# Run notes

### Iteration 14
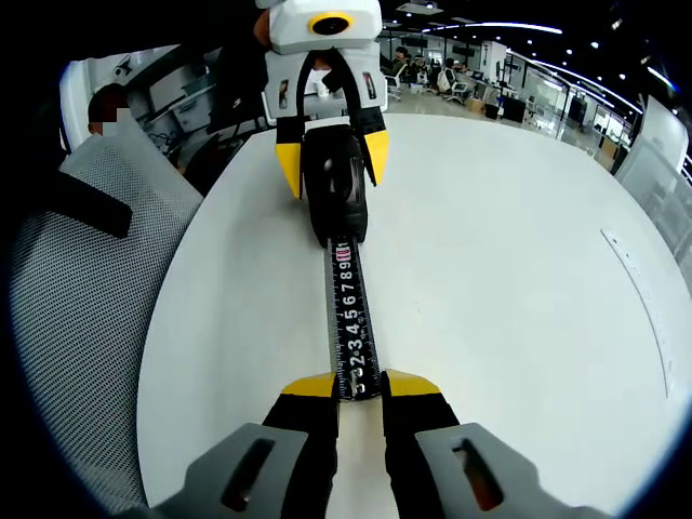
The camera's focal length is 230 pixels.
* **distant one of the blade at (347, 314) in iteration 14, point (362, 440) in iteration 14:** blade at (347, 314) in iteration 14
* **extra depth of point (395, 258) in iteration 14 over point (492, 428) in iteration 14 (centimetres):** 9

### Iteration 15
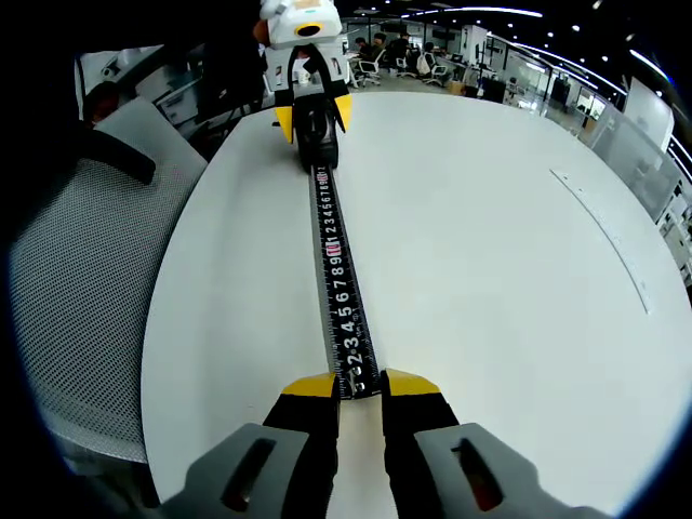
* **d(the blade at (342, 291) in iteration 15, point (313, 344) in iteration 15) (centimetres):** 4

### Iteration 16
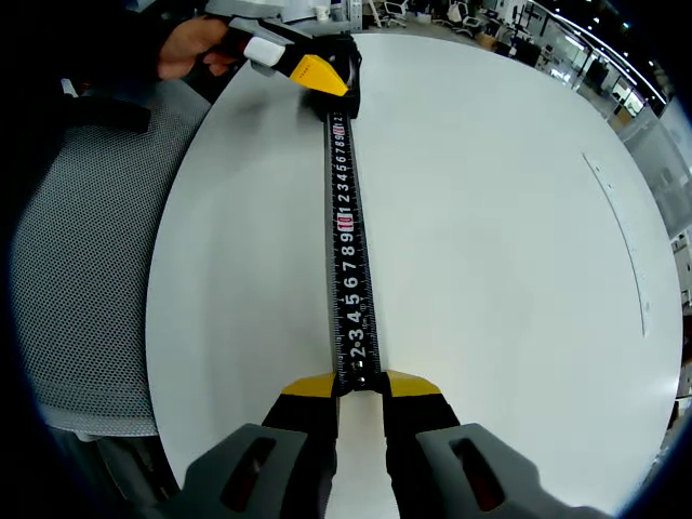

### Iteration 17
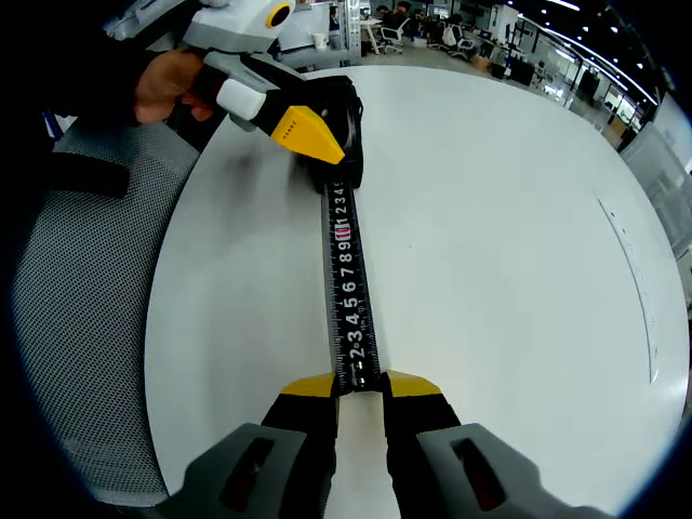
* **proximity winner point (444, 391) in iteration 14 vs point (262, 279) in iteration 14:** point (444, 391) in iteration 14
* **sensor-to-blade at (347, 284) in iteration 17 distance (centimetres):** 14
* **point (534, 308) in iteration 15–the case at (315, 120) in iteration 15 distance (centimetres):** 27
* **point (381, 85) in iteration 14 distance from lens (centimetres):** 14
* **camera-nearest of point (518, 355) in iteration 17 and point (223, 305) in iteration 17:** point (518, 355) in iteration 17
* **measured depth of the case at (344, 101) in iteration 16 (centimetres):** 17
